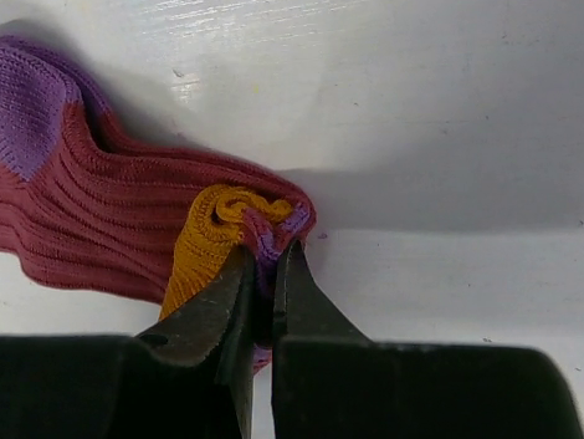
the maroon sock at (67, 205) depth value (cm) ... 16.5
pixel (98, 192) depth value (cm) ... 15.7
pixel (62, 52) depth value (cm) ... 14.2
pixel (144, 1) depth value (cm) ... 12.4
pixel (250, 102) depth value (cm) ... 13.5
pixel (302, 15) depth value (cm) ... 11.5
